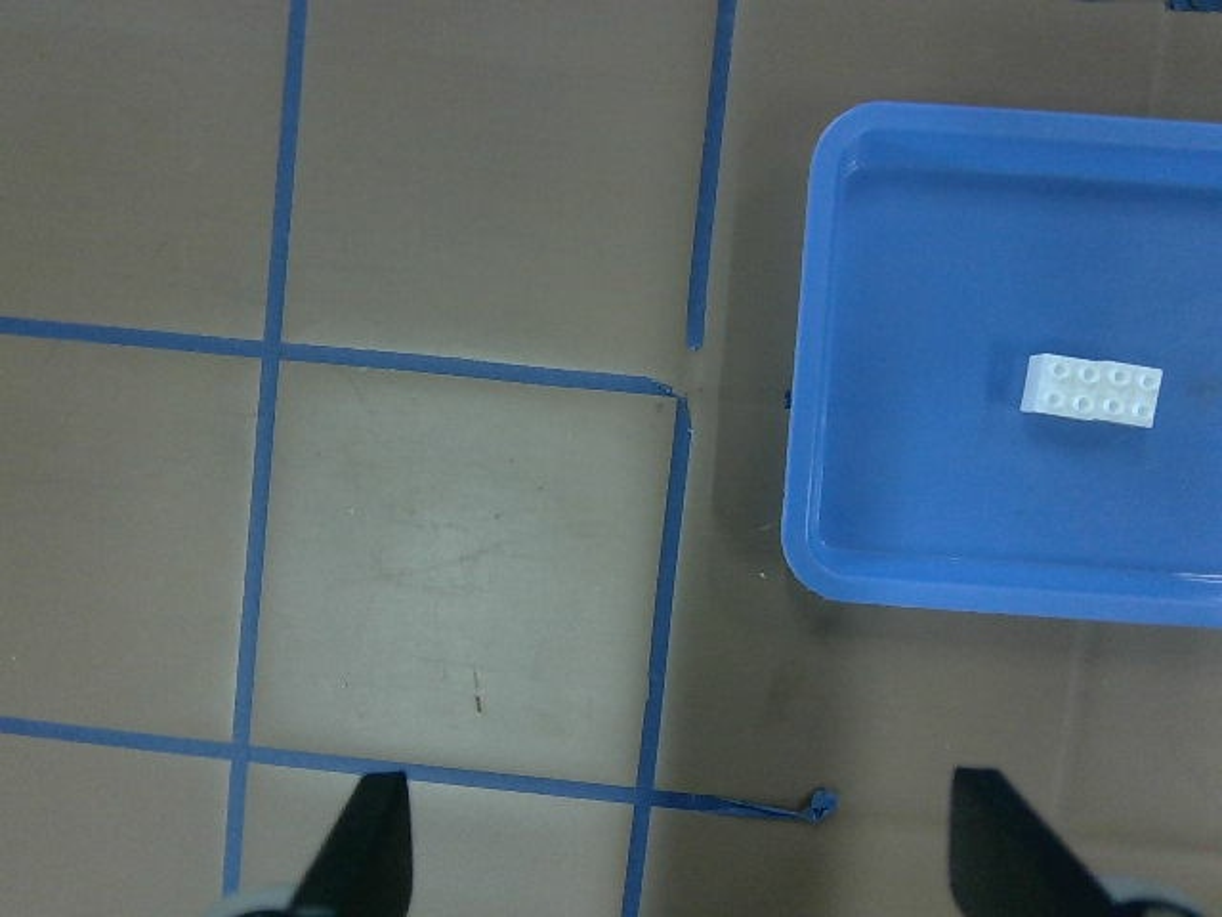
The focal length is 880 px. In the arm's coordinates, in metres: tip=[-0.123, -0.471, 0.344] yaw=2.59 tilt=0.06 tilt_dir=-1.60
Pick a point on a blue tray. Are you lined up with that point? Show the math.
Blue tray: at (982, 239)
Spot straight below the gripper: (656, 528)
Error right in the picture: about 0.182 m
Error up in the picture: about 0.162 m
Picture right, in the arm's axes = (cos(yaw), sin(yaw)) = (cos(2.59), sin(2.59)) = (-0.852, 0.524)
Picture up, in the arm's axes = (-sin(yaw), cos(yaw)) = (-0.524, -0.852)
Move = error right * picture right + error up * picture up = 0.182 * (-0.852, 0.524) + 0.162 * (-0.524, -0.852) = (-0.240, -0.043) m
Goal = tip + move = (-0.123, -0.471) + (-0.240, -0.043) = (-0.363, -0.514) m
Length of the move = sqrt((-0.240)^2 + (-0.043)^2) = 0.244 m
Lined up (within 0.02 m)? 0.244 >= 0.02, so no
